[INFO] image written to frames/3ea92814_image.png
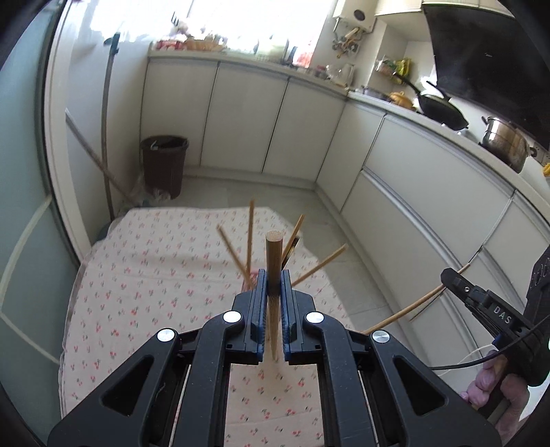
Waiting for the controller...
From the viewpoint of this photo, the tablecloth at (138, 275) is 39 centimeters away.
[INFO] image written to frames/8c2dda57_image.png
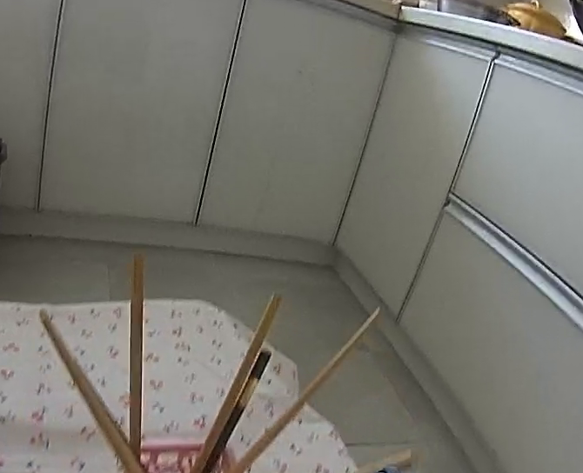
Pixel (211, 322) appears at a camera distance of 65 centimeters.
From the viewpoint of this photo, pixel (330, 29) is 127 centimeters away.
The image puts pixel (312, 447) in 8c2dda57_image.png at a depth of 52 centimeters.
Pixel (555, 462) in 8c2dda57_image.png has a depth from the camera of 75 centimeters.
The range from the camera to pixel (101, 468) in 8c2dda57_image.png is 40 centimeters.
